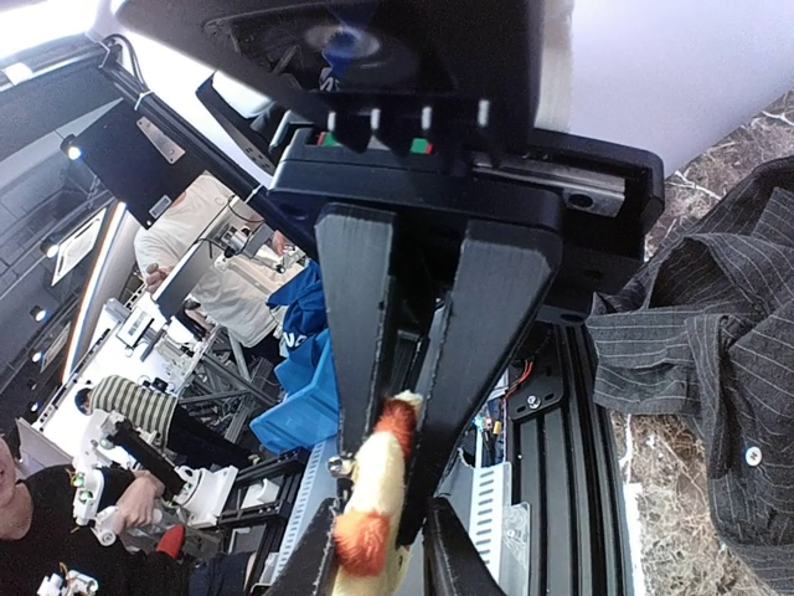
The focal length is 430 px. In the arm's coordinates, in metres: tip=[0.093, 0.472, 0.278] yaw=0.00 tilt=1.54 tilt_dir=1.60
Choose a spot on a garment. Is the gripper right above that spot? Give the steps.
Garment: at (696, 338)
Where the gripper would land: (392, 517)
Error right in the picture ≈ 0.123 m
Error up in the picture ≈ 0.137 m
Picture right, in the arm's axes = (cos(yaw), sin(yaw)) = (cos(0.00), sin(0.00)) = (1.000, 0.000)
Picture up, in the arm's axes = (-sin(yaw), cos(yaw)) = (0.000, 1.000)
Move = error right × picture right + error up × picture up = 0.123 × (1.000, 0.000) + 0.137 × (0.000, 1.000) = (0.123, 0.137) m
Target = tip + move = (0.093, 0.472) + (0.123, 0.137) = (0.216, 0.609) m
Length of the move = √(0.123² + 0.137²) = 0.184 m
Lined up (within 0.02 m)? 0.184 ≥ 0.02, so no
